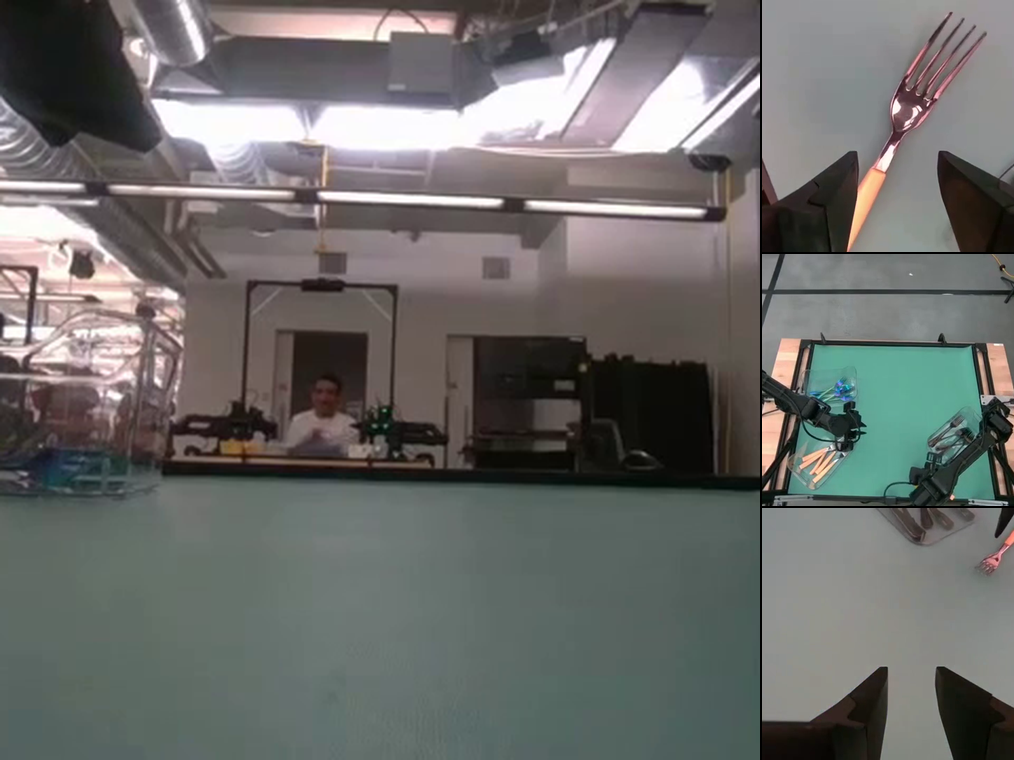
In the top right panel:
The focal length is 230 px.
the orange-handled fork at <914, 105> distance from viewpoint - 13.5 centimeters
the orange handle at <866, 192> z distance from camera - 14.0 centimeters
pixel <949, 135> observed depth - 14.5 centimeters
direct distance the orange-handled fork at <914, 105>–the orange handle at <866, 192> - 6.1 centimeters
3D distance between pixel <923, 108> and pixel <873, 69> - 3.7 centimeters
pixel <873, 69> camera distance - 12.6 centimeters
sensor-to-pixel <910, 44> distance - 12.4 centimeters
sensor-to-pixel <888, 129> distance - 14.0 centimeters
